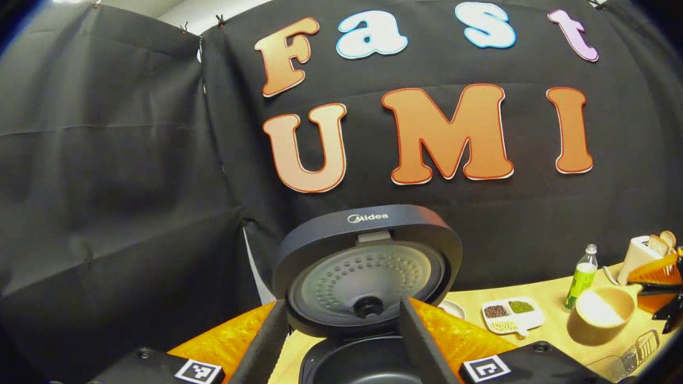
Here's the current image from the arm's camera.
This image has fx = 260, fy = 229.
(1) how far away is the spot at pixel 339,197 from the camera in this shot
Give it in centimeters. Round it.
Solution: 84 cm
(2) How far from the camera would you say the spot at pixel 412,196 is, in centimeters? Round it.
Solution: 74 cm
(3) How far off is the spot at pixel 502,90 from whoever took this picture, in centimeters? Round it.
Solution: 57 cm
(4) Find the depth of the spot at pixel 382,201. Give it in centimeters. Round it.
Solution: 78 cm
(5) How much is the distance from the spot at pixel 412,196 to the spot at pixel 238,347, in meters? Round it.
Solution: 0.70 m
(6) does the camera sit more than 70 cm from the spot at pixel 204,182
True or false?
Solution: True
